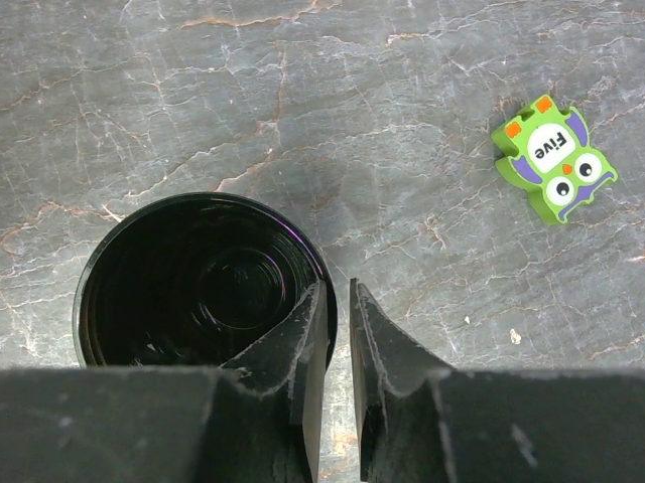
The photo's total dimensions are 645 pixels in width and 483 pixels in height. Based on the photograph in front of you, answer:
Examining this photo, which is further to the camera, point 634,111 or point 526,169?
point 634,111

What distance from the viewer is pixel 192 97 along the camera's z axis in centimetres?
26.1

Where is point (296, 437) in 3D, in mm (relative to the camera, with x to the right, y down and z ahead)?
(-4, 30, 68)

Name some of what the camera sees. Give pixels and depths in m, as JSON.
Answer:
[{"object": "green owl toy", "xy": [552, 159], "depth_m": 0.253}]

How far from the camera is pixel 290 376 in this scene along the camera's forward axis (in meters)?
0.07

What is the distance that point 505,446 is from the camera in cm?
3.0

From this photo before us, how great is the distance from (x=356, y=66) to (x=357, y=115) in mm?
30

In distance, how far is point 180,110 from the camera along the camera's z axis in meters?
0.26

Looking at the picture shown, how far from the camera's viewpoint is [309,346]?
9.2 centimetres

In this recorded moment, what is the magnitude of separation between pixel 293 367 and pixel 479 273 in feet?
0.72

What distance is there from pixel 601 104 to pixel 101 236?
323 mm

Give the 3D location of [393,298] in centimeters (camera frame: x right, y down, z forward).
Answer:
(4.4, 3.5, 26.8)

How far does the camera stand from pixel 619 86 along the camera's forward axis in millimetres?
274

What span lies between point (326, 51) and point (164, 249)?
158 mm

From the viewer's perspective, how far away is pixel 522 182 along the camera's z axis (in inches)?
10.16

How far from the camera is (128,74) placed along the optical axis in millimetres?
259
